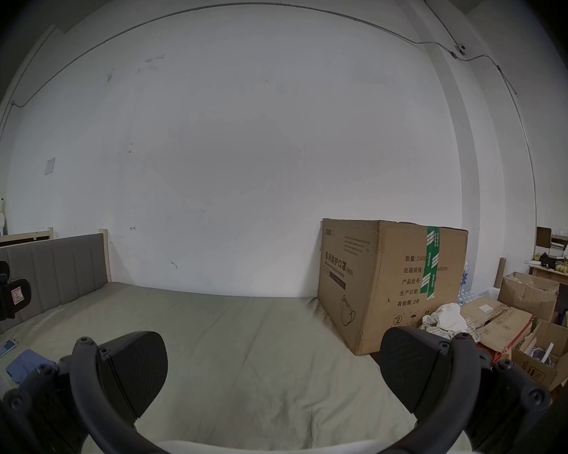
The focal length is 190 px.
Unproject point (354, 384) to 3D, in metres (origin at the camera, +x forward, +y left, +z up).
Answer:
(0.429, -0.221, -0.473)

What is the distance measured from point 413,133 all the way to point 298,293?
1.53m

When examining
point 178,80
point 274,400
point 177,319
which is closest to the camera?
point 274,400

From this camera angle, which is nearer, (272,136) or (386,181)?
(272,136)

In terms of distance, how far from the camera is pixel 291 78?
3.664 feet

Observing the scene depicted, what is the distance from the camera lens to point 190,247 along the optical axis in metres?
1.09

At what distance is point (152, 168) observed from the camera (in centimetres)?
104.5

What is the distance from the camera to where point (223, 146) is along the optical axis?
3.591ft

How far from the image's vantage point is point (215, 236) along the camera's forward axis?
1111 millimetres

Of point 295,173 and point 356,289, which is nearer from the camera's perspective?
point 356,289

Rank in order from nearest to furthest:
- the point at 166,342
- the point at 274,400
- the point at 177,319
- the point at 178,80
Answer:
the point at 274,400 → the point at 166,342 → the point at 177,319 → the point at 178,80

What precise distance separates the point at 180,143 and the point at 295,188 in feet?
2.63

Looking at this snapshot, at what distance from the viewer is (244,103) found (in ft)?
3.59

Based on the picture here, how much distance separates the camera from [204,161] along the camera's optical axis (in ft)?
3.56

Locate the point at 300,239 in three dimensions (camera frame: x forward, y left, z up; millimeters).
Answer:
(1167, -100, -75)

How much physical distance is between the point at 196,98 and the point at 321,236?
4.185ft

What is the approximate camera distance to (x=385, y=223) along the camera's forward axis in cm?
56.2

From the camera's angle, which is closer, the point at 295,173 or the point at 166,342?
the point at 166,342

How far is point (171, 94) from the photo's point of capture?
102.9cm

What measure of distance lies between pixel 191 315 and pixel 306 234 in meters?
0.79

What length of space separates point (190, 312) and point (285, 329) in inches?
18.81

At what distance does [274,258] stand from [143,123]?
134.5 centimetres

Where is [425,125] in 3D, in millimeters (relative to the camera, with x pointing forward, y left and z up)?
(1233, -1234, 893)
